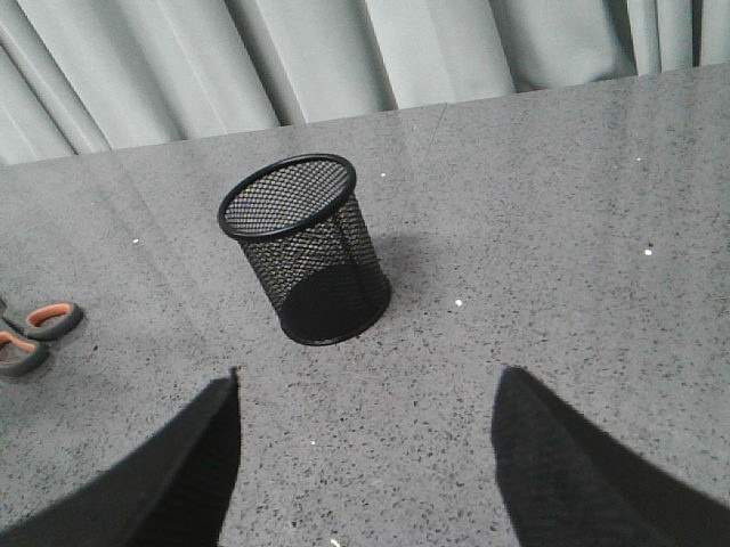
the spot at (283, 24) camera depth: 601 mm
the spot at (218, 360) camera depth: 389 mm
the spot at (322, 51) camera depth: 613 mm
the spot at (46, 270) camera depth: 568 mm
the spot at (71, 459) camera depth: 354 mm
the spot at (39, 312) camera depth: 488 mm
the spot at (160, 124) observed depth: 746 mm
